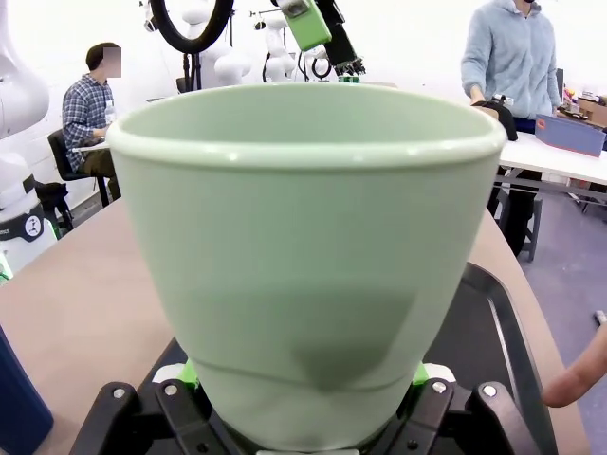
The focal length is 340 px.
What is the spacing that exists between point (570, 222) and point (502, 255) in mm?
2906

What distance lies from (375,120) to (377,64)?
4.269 meters

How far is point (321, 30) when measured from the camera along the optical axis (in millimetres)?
195

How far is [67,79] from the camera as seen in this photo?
232.9cm

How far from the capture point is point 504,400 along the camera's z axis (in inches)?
3.26

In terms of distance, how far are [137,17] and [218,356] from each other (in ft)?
13.847

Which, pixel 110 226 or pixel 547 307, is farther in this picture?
pixel 547 307

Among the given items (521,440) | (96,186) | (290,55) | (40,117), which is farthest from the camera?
(96,186)

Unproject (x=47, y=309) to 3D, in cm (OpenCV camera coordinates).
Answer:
(-26.6, 7.7, 28.0)

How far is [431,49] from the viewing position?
352.6cm

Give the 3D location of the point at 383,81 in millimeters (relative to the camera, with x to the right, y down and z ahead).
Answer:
(976, -1898, 3860)

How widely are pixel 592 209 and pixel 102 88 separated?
14.642ft

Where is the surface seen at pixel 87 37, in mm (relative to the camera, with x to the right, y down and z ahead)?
(-2066, -1888, 2409)

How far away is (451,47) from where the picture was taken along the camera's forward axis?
3.454m

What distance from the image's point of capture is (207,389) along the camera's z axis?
0.296 ft

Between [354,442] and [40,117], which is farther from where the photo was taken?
[40,117]

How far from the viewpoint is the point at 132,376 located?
0.719ft

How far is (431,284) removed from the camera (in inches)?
2.37

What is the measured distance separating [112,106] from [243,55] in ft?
4.141

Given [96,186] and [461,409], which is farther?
[96,186]

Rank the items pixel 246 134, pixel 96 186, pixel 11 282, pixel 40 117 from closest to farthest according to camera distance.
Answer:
pixel 246 134
pixel 11 282
pixel 40 117
pixel 96 186

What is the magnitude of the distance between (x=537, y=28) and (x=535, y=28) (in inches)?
0.40

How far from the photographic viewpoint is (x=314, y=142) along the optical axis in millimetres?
122
